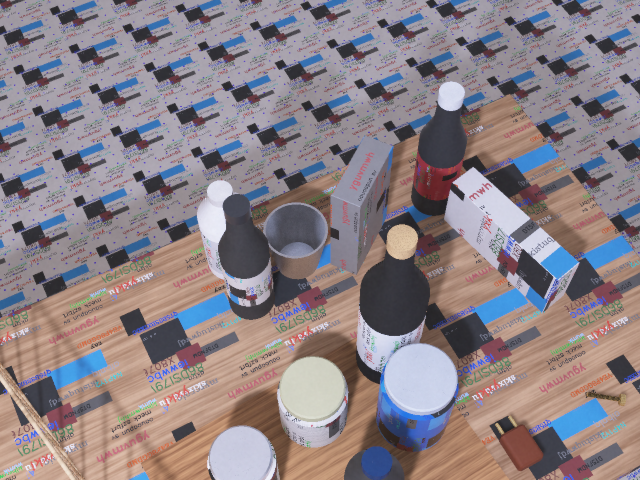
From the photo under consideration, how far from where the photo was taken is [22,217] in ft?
7.432

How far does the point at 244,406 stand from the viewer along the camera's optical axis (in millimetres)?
1127

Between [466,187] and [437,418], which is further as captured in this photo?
[466,187]

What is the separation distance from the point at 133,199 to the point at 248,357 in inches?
47.81

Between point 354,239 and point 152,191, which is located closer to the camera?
point 354,239

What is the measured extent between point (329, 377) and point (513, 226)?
308mm

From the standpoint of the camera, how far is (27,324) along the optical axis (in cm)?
118.6

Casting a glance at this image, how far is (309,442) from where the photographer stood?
1078 mm

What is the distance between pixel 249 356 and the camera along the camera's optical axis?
45.71 inches

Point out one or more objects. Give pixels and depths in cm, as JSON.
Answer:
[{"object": "jar", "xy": [416, 397], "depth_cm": 98.4}, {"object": "bottle", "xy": [245, 261], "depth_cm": 105.8}]

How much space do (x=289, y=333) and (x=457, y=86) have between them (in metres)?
0.374

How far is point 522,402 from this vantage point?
1.128 meters

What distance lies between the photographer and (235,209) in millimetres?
998

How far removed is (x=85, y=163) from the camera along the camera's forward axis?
234.3 centimetres

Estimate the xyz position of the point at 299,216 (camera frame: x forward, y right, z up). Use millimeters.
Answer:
(1196, -27, 31)

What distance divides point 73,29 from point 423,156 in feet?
5.577

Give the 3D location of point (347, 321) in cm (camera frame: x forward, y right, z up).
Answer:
(118.4, 3.5, -10.5)

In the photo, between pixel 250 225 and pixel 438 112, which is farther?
pixel 438 112
